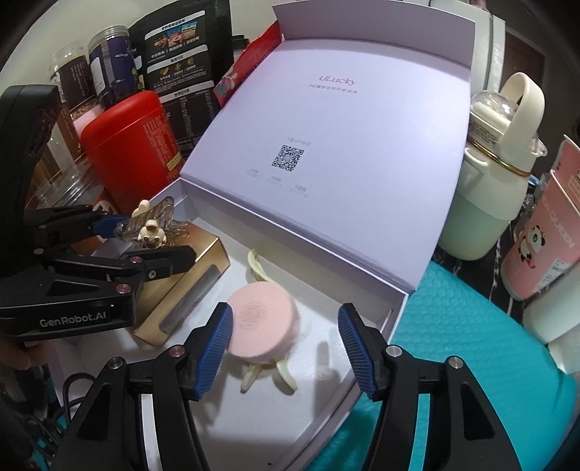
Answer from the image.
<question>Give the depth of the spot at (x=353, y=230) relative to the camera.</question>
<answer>Around 123 mm.</answer>
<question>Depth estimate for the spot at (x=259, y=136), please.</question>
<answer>Around 163 mm.</answer>
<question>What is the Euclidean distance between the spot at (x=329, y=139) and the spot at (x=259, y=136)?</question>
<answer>Around 58 mm.</answer>
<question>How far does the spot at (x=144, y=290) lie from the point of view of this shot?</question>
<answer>Around 138 mm.</answer>
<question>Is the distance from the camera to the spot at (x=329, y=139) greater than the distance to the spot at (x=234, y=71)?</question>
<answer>Nope.</answer>
